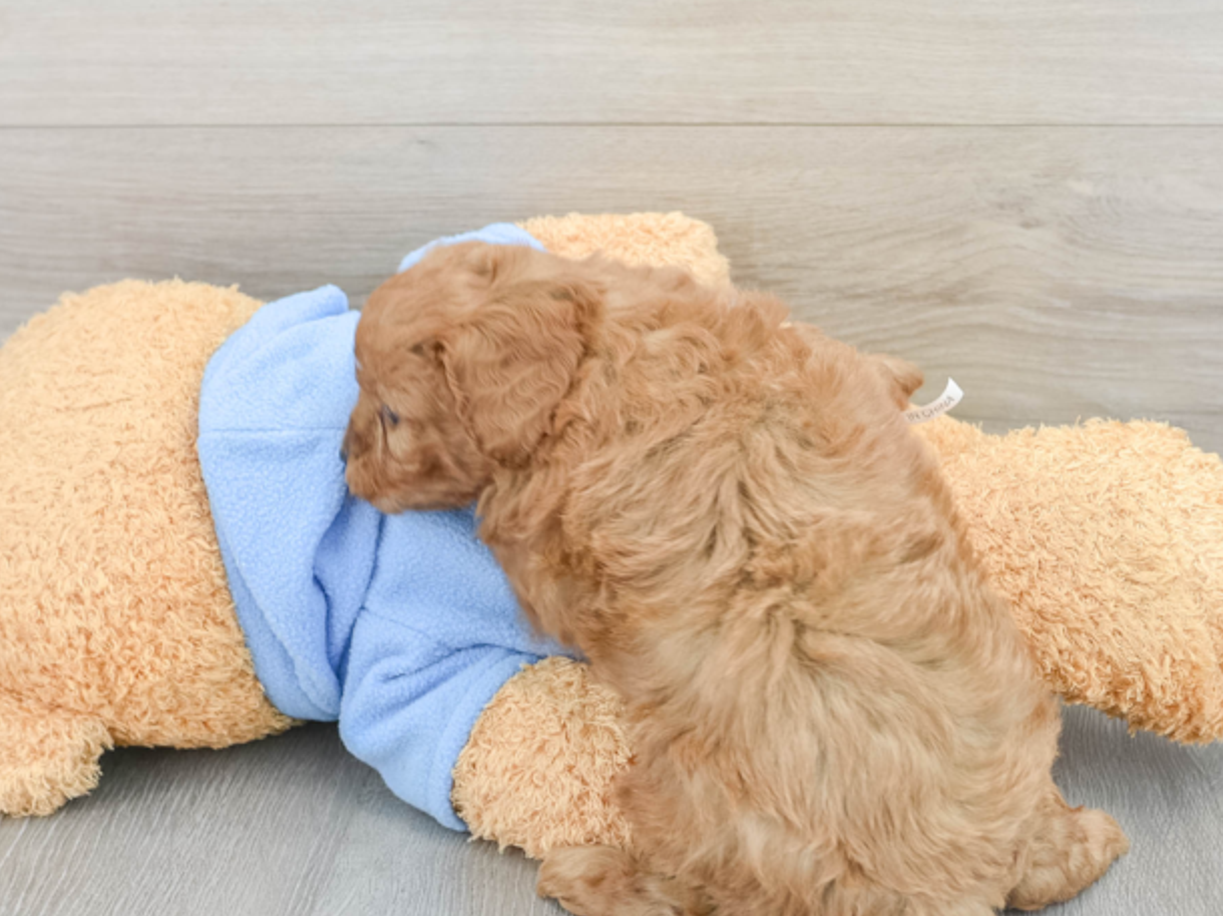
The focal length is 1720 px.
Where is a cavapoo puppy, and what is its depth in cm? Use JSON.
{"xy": [742, 622], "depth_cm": 53.3}
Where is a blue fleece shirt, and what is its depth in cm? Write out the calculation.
Pixel: (347, 560)
Endpoints: (257, 313), (456, 824)
Size in the image = sqrt((456 - 257)^2 + (824 - 313)^2) = 548 px
Actual size ≈ 20.0 cm
Depth = focal length * actual size / size in the image = 1720 * 20.0 / 548 = 62.8 cm
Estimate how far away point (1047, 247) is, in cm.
73.1
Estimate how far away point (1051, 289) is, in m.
0.74
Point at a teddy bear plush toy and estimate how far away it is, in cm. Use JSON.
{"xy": [405, 626], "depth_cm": 62.7}
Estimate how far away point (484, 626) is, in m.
0.63
